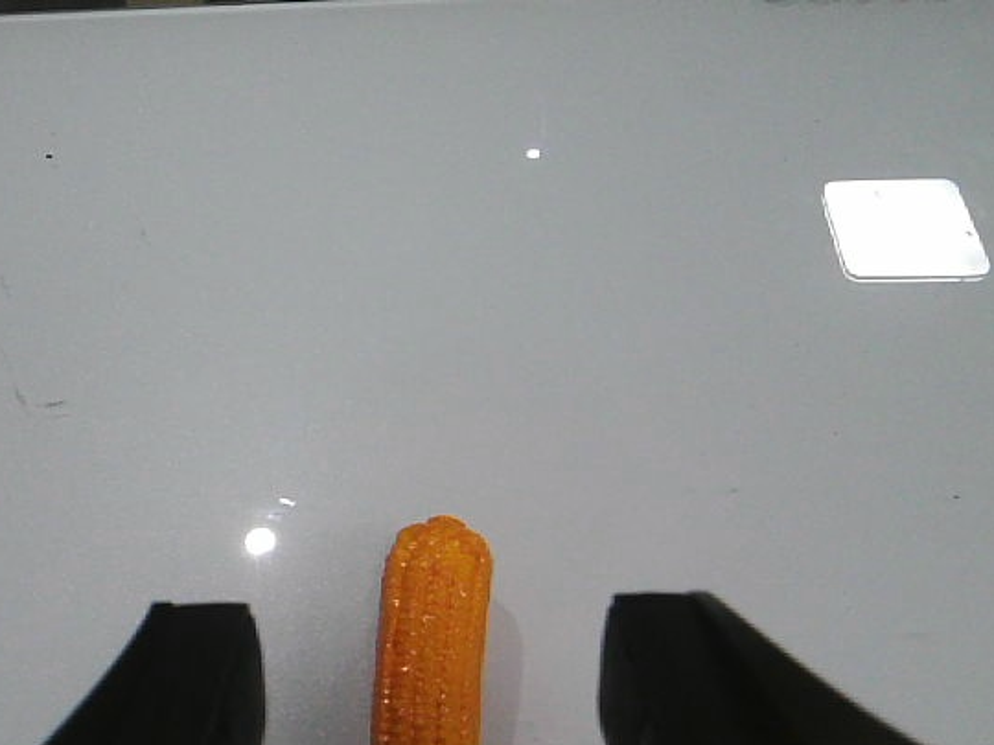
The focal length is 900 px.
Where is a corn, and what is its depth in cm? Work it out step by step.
Position in the image: (426, 716)
Endpoints: (373, 694), (480, 702)
Span in pixels = √((480 − 373)² + (702 − 694)²) = 107 px
Actual span ≈ 4.0 cm
Distance = focal length × actual span ÷ span in pixels = 900 × 4.0 ÷ 107 = 33.6 cm
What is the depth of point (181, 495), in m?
0.44
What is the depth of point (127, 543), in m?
0.43
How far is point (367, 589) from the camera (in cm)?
40.6
